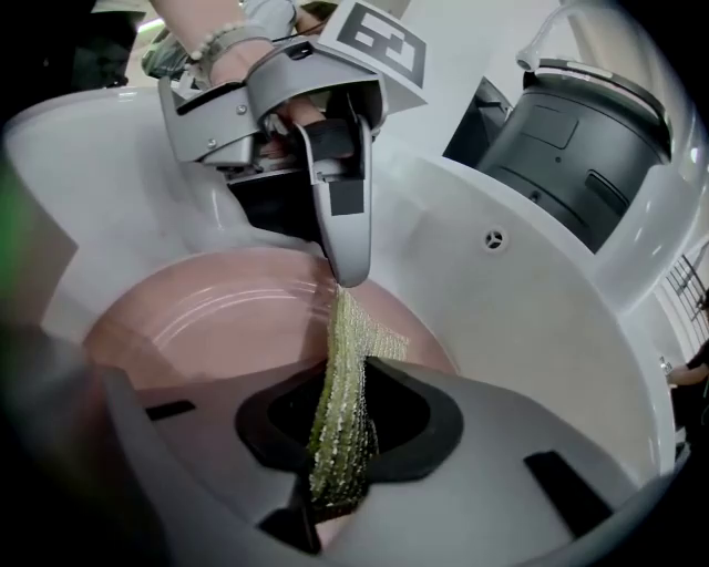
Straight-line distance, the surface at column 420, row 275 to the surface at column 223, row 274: 19 centimetres.
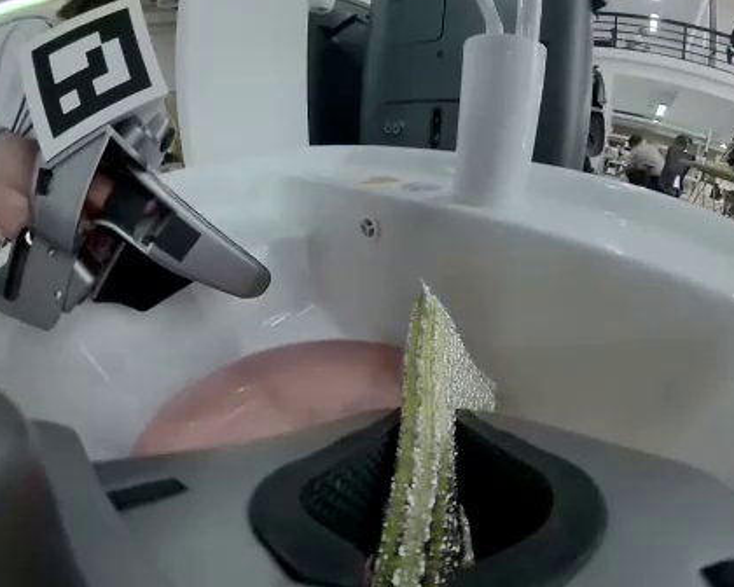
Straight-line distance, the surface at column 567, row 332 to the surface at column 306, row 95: 63 centimetres.
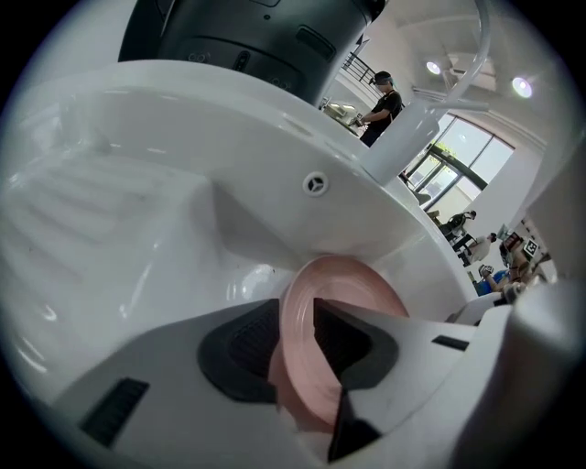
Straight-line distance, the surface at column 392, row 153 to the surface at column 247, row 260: 23 centimetres.
